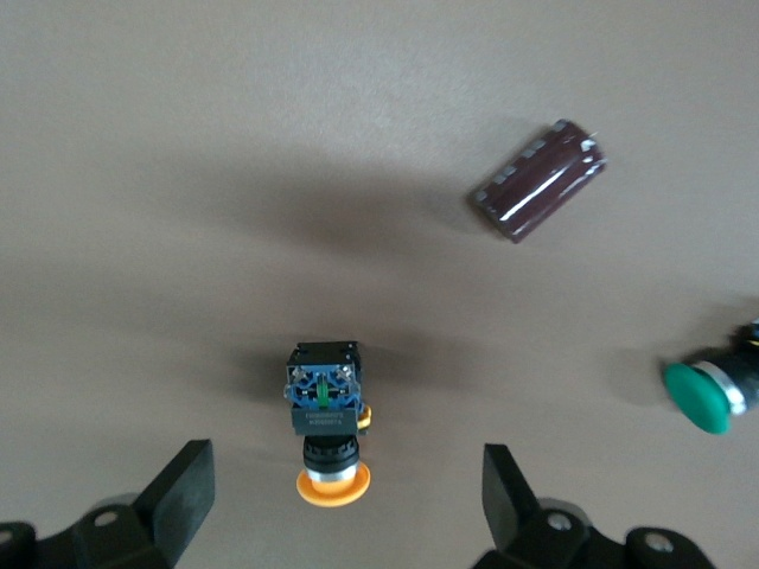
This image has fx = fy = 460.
vertical offset, wrist-cam image, gripper line to the dark maroon ribbed cylinder at x=535, y=181
In millimeters, please. Number only. Count up as positive.
+100
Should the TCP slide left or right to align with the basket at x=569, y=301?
not visible
I need to know whether the yellow button at x=329, y=427 is less than 100 mm from the hand's fingertips. Answer yes or no.
yes
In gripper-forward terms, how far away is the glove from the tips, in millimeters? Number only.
not in view
